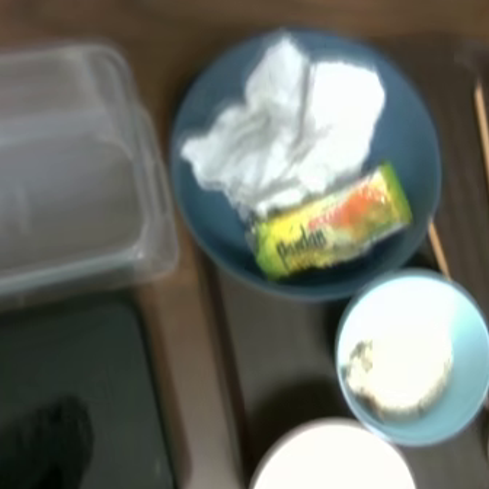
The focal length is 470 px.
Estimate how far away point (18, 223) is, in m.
0.359
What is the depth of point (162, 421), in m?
0.357
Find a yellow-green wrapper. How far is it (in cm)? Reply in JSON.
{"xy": [322, 235], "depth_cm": 37.3}
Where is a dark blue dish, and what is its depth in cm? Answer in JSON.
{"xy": [405, 144], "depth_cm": 38.0}
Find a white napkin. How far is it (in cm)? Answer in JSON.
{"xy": [283, 147], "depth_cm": 37.4}
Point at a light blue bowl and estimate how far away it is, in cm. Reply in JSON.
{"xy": [412, 303], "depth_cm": 37.4}
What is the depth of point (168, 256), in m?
0.370
